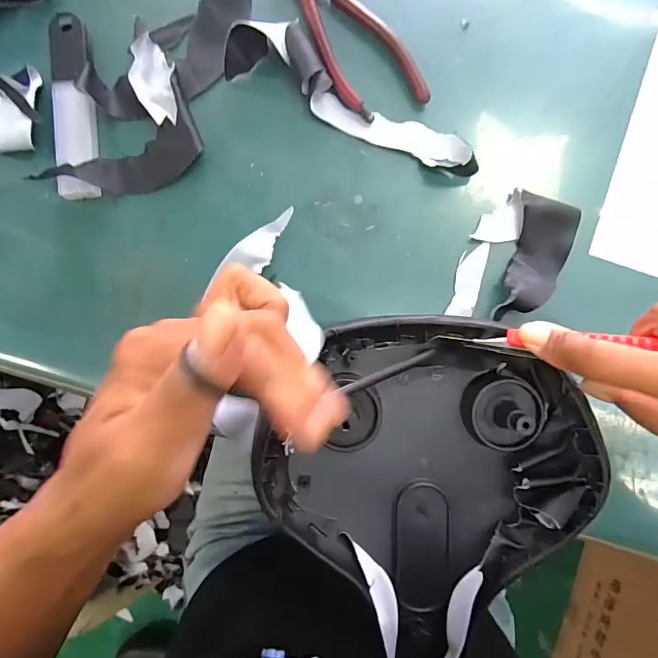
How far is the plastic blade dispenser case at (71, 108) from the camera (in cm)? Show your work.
Endpoints: (68, 14), (80, 200)
Actual span ≈ 13.1 cm
Span in pixels = √((80 - 68)² + (200 - 14)²) = 186 px
Focal length ≈ 420 px
Distance from the camera = focal length × actual span / span in pixels = 420 × 13.1 / 186 = 29.6 cm
